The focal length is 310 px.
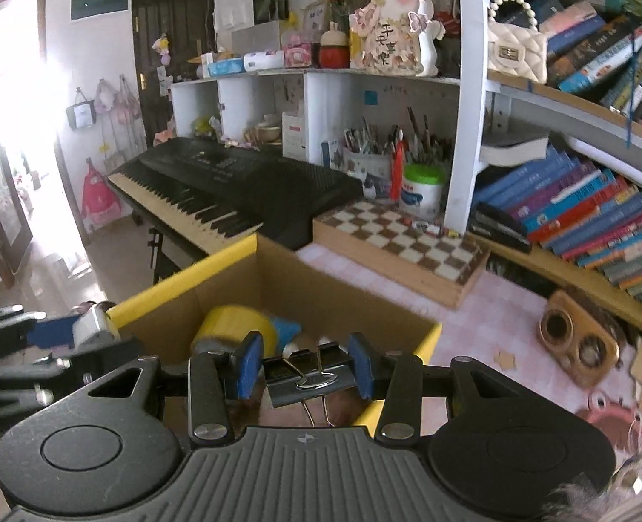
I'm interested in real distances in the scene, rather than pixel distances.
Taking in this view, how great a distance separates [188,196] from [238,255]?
46.6cm

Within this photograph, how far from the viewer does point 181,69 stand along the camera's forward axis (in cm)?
140.0

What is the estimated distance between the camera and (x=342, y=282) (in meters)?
0.305

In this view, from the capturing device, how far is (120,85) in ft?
5.652

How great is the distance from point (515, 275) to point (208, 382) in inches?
22.92

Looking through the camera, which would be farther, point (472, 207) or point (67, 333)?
point (472, 207)

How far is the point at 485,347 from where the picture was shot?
37.0 centimetres

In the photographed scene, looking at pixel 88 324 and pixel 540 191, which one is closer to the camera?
pixel 88 324

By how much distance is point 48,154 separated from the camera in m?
1.636

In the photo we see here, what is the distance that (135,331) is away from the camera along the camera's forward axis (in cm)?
27.8

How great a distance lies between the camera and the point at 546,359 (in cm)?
34.1

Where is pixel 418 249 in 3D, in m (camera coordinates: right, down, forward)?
(0.151, -0.017, 0.478)

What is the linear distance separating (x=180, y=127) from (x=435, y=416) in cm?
137.9

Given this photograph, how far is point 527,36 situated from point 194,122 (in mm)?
1269

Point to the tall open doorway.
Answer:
[7, 148]

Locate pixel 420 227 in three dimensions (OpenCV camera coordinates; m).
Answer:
(0.174, -0.058, 0.534)

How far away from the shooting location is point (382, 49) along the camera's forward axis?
1.479 ft

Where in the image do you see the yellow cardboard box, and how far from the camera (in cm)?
(196, 273), 31.9 cm
